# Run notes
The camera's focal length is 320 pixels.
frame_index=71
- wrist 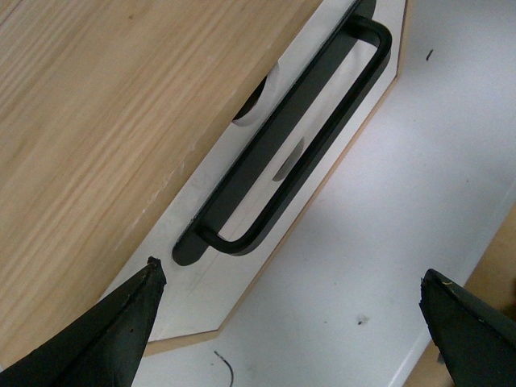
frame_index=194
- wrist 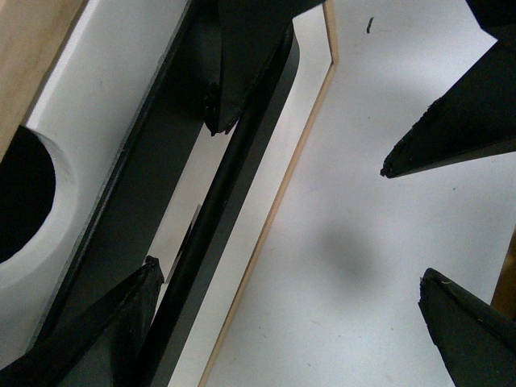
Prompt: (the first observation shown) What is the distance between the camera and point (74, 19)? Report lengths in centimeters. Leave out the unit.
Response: 22.5

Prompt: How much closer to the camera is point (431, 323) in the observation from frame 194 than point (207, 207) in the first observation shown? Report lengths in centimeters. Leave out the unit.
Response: 8.8

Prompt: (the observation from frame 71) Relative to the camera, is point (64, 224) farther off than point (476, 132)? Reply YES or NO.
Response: NO.

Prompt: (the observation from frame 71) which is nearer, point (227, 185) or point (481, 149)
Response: point (227, 185)

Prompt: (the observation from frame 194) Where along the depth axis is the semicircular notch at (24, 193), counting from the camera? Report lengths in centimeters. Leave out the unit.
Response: 9.1

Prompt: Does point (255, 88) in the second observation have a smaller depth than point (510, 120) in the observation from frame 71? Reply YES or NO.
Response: YES.

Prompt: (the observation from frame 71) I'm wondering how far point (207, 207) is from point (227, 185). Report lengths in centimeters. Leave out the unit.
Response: 1.7

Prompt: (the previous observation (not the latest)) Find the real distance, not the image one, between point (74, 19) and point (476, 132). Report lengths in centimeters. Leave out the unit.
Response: 36.5

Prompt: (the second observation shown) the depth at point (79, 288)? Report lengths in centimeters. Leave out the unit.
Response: 9.7

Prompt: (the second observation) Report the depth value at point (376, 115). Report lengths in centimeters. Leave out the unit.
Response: 25.2

